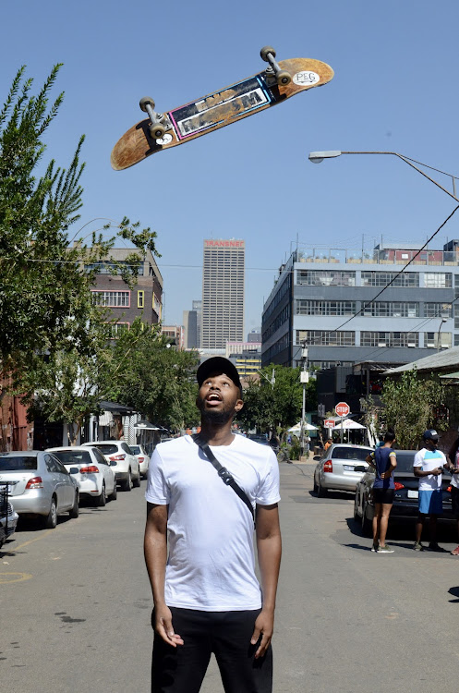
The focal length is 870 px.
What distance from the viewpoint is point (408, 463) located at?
15484 millimetres

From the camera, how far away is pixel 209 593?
11.9 ft

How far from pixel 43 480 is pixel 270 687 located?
1322 cm

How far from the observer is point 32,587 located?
399 inches

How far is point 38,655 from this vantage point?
6848 millimetres

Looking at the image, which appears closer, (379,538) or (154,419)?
(379,538)

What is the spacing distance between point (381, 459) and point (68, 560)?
4.90 metres

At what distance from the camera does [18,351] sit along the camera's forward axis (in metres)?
18.8

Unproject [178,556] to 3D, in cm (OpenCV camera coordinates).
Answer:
(-22, 89, 369)

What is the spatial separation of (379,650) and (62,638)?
8.77ft

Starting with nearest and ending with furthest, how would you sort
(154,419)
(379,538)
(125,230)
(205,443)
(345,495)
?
(205,443) → (379,538) → (125,230) → (345,495) → (154,419)

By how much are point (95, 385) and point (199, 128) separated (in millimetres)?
28479

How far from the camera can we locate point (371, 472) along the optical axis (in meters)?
16.2

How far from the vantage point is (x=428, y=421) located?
3272 centimetres

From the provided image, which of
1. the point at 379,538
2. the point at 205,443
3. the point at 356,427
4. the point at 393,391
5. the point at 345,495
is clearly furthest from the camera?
the point at 356,427

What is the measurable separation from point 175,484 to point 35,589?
6.92m

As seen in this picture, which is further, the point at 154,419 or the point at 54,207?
the point at 154,419

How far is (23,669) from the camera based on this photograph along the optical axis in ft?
21.1

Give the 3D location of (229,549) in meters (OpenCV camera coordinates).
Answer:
(0.00, 0.85, 3.65)

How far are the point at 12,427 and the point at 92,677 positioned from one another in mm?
31165

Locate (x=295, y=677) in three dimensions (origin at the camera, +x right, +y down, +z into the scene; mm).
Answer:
(481, 2394, 6273)

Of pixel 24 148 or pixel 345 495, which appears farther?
pixel 345 495

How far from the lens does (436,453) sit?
13531 mm
